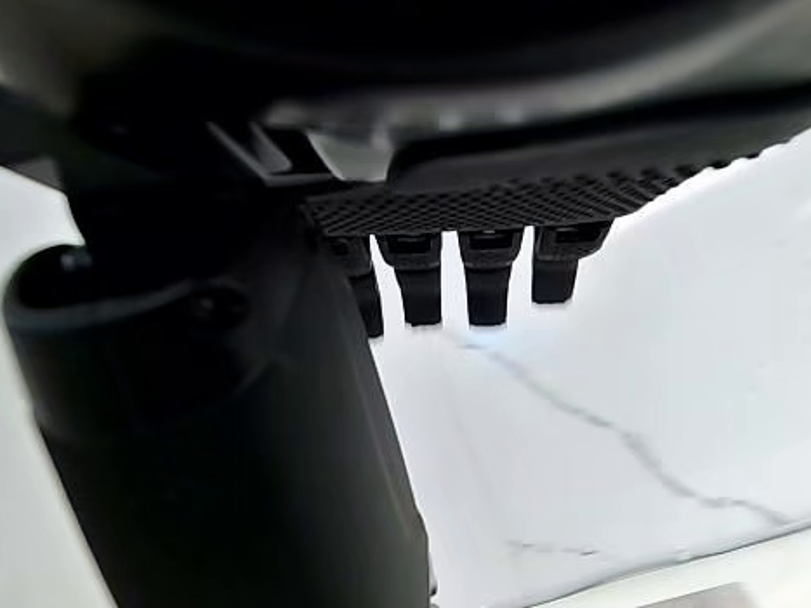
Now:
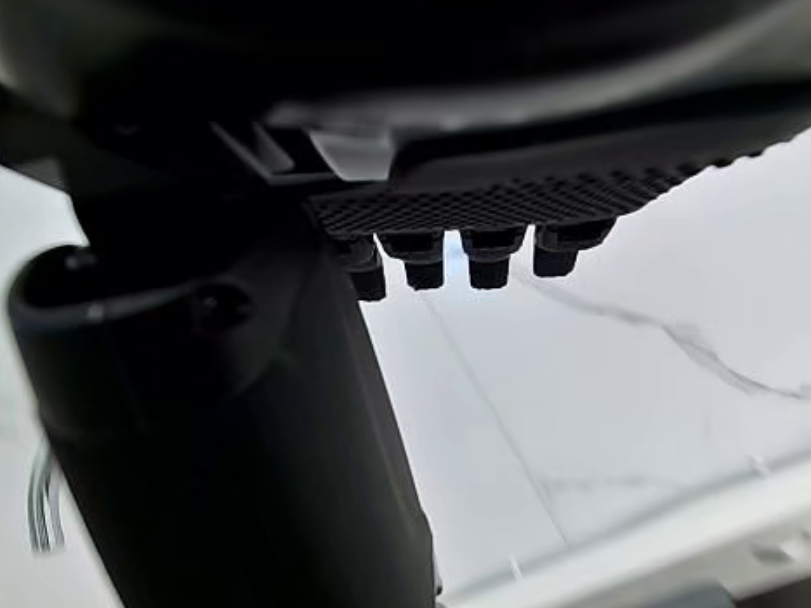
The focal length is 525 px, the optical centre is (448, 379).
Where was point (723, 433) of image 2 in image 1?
[656, 524]
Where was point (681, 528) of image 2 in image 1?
[615, 597]
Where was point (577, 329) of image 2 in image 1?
[555, 424]
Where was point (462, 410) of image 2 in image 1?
[456, 473]
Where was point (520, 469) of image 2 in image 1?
[494, 529]
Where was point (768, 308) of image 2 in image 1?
[700, 433]
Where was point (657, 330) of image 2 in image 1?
[616, 436]
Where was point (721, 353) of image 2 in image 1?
[662, 461]
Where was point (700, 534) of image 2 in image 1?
[630, 603]
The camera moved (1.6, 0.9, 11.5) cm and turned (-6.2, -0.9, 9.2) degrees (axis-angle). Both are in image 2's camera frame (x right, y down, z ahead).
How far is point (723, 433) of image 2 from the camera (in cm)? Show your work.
Same point in image 1: (656, 524)
Lens distortion: small
Without the rotation = (656, 524) rotated by (6.2, 0.9, -9.2) degrees = (677, 430)
Parallax in x = 677 − 723 = -46 px
Pixels from centre = 677 − 448 = 229 px
Depth = (focal length × move right − pixels from centre × move ahead) ÷ parallax = (525 × 1.6 − 229 × 11.5) ÷ (-46) = (840 − 2633.5) ÷ (-46) = -1793.5 ÷ (-46) = 39.0 cm
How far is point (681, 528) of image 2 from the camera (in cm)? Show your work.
Same point in image 1: (615, 597)
Lens distortion: small
Without the rotation = (615, 597) rotated by (6.2, 0.9, -9.2) degrees = (645, 505)
Parallax in x = 645 − 681 = -36 px
Pixels from centre = 645 − 448 = 197 px
Depth = (focal length × move right − pixels from centre × move ahead) ÷ parallax = (525 × 1.6 − 197 × 11.5) ÷ (-36) = (840 − 2265.5) ÷ (-36) = -1425.5 ÷ (-36) = 39.6 cm
